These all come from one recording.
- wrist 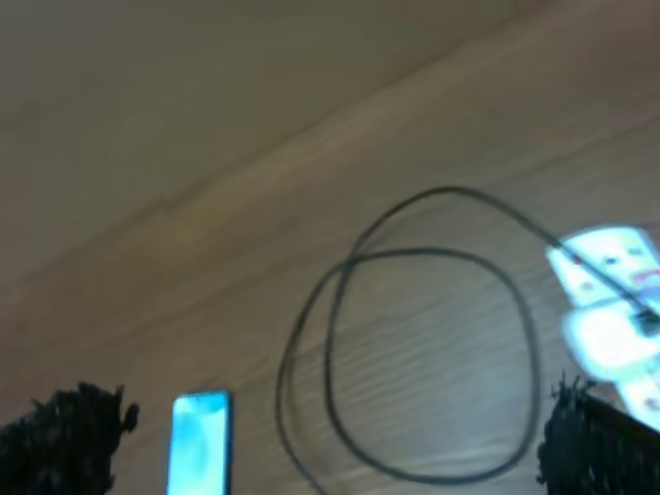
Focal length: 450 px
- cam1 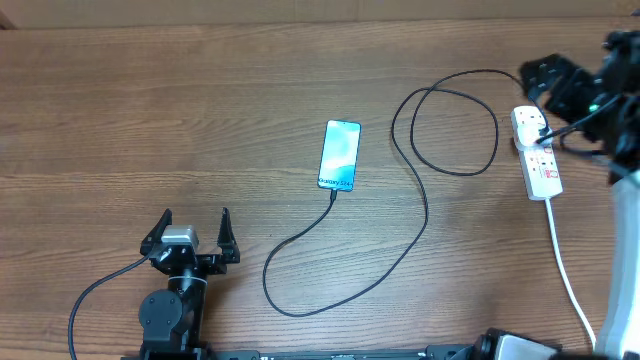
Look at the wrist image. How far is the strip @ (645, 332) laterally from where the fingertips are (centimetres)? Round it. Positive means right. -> 19
